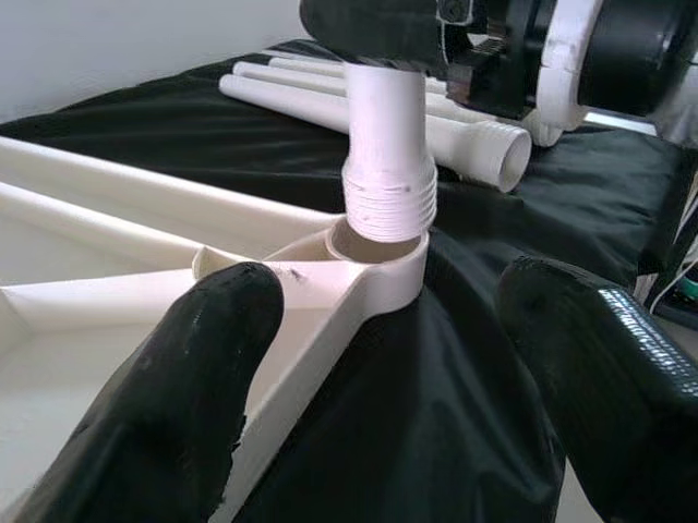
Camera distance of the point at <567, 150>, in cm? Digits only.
39.0
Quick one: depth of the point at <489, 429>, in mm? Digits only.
182
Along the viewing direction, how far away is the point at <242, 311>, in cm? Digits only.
8.0
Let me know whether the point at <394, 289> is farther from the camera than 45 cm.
no
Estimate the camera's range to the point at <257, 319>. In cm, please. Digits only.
8.7
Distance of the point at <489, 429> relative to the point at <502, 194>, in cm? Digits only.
18.2
